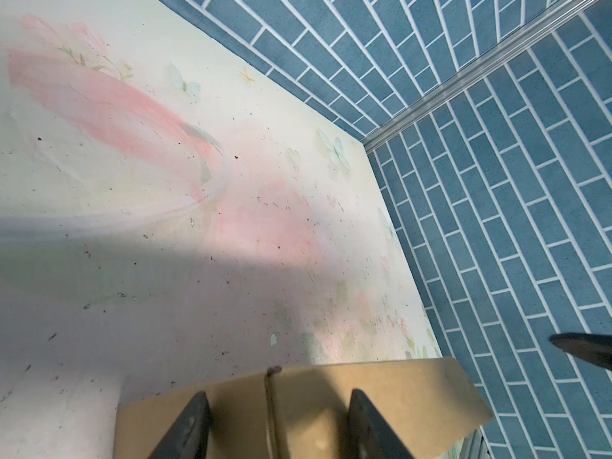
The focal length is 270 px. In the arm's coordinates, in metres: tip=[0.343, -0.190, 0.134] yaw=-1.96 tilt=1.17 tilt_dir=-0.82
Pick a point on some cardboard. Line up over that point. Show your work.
Cardboard: pixel (425, 397)
Going straight down, the gripper lands at: (273, 403)
Offset right in the image ≈ 0.097 m
Offset up in the image ≈ 0.003 m
Image right, in the arm's axes = (cos(yaw), sin(yaw)) = (cos(-1.96), sin(-1.96)) = (-0.379, -0.925)
Image up, in the arm's axes = (-sin(yaw), cos(yaw)) = (0.925, -0.379)
Move = offset right * image right + offset up * image up = 0.097 * (-0.379, -0.925) + 0.003 * (0.925, -0.379) = (-0.034, -0.091) m
Target = tip + move = (0.343, -0.190) + (-0.034, -0.091) = (0.309, -0.281) m
Distance to move = sqrt((-0.034)^2 + (-0.091)^2) = 0.097 m
Lined up before moving (within 0.02 m)? 0.097 >= 0.02, so no
